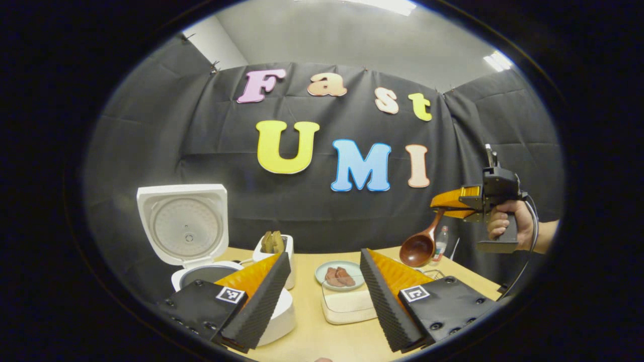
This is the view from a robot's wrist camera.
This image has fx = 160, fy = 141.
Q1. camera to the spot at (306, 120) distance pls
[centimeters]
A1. Roughly 84.0 centimeters.

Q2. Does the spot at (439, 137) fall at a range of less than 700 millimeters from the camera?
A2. No.

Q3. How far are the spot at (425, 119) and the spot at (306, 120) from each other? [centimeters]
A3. Roughly 85.3 centimeters.

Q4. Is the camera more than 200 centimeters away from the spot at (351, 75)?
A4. No.

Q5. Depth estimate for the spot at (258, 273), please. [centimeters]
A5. Roughly 9.6 centimeters.

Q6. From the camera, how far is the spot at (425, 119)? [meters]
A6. Roughly 0.902 meters.

